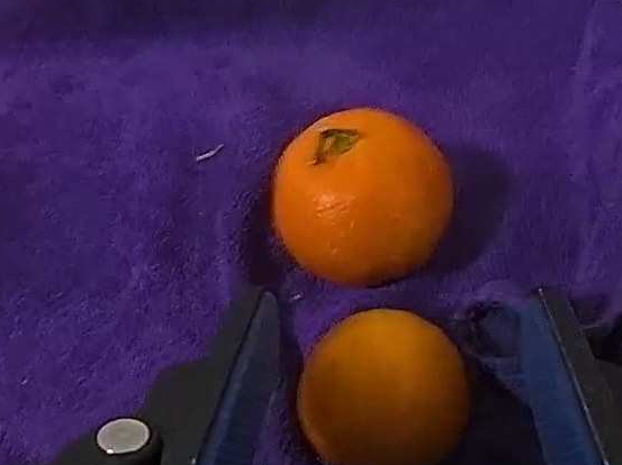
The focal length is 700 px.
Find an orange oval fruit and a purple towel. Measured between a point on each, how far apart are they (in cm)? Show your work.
Orange oval fruit: pixel (363, 189), depth ≈ 15.2 cm
Purple towel: pixel (107, 112), depth ≈ 22.7 cm
Difference across the image ≈ 9.6 cm
Depth difference = 22.7 - 15.2 = 7.5 cm
Straight-line distance = √(difference across the image² + depth difference²) = √(9.6² + 7.5²) = 12.2 cm
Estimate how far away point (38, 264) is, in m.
0.182
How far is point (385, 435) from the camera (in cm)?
12.0
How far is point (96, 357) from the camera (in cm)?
15.9
